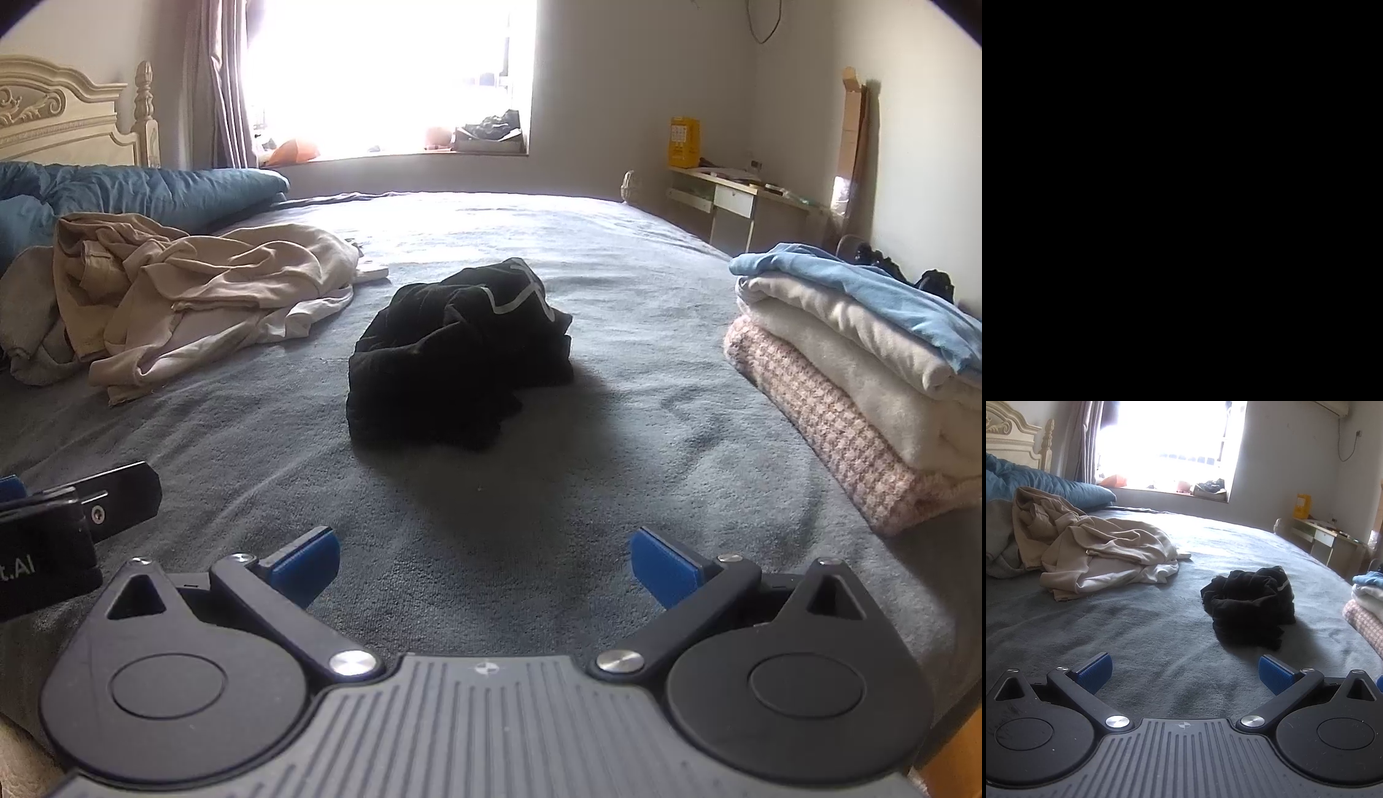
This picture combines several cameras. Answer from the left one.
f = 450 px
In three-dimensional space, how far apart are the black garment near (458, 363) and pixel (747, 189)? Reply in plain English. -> The Euclidean distance from the black garment near (458, 363) to pixel (747, 189) measures 1.64 m.
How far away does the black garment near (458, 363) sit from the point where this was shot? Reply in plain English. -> The estimated depth of the black garment near (458, 363) from the camera is 0.33 m.
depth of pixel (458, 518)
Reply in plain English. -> From where the picture was taken, pixel (458, 518) is about 0.28 m away.
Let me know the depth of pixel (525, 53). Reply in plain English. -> Pixel (525, 53) has a depth from the camera of 1.77 m.
